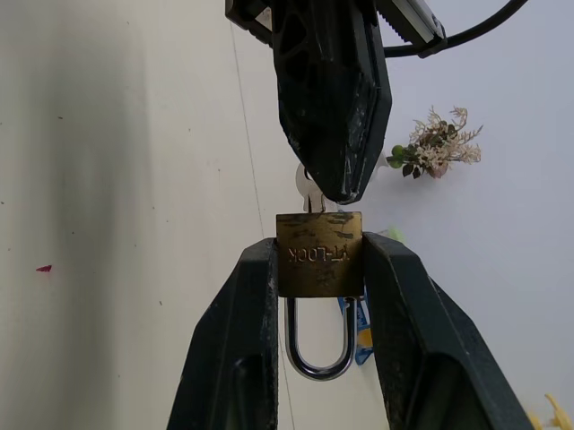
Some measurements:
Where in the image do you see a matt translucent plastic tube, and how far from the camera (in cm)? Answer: No matt translucent plastic tube in this image
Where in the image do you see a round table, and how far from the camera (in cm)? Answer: Not in this picture
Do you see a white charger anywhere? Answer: No
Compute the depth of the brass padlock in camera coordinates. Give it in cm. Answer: 9.7
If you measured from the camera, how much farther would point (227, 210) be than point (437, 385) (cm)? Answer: 26.7
